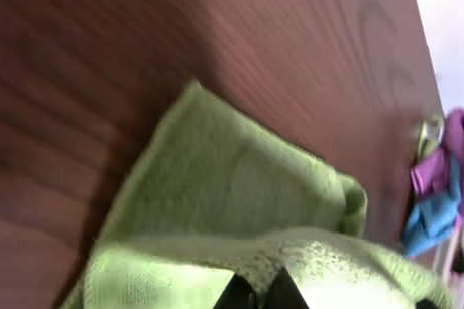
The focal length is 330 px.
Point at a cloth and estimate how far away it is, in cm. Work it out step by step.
Location: (434, 212)
Opposite edges: (422, 200), (455, 224)
Apparent size = √((455 - 422)² + (224 - 200)²) = 41 px
Actual size ≈ 6.5 cm
Distance = focal length × actual size / apparent size = 330 × 6.5 / 41 = 52.3 cm
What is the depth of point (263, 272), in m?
0.083
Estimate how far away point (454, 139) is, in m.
0.508
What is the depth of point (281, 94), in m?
0.219
